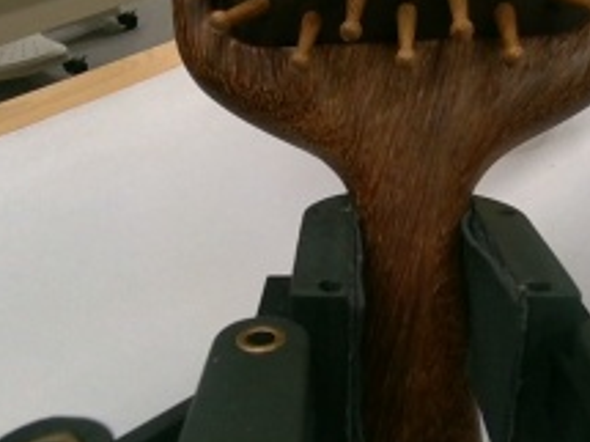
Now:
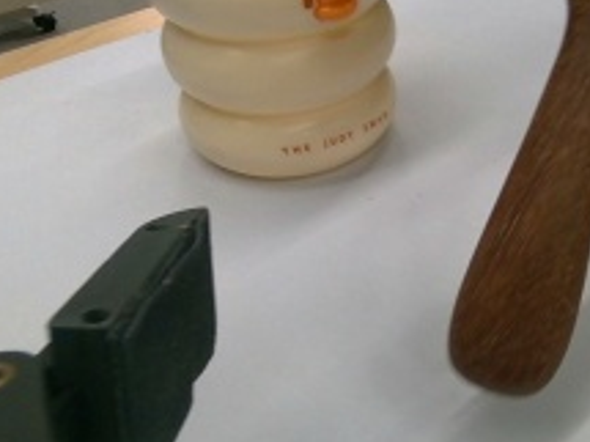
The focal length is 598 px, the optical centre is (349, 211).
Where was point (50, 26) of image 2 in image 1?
[132, 23]
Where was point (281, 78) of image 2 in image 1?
hidden
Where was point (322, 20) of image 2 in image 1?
hidden
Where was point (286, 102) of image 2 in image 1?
hidden
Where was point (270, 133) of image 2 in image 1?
hidden
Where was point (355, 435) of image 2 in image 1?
hidden
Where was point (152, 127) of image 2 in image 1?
hidden
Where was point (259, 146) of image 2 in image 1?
hidden
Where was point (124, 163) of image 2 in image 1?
hidden
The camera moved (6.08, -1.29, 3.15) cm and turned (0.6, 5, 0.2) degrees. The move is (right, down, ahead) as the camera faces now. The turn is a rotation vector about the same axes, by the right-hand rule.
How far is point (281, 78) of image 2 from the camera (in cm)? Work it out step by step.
Match in image 1: hidden, so can't triangulate
Estimated depth ~ 23.1 cm
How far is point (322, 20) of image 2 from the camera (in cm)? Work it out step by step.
Match in image 1: hidden, so can't triangulate
Estimated depth ~ 21.6 cm
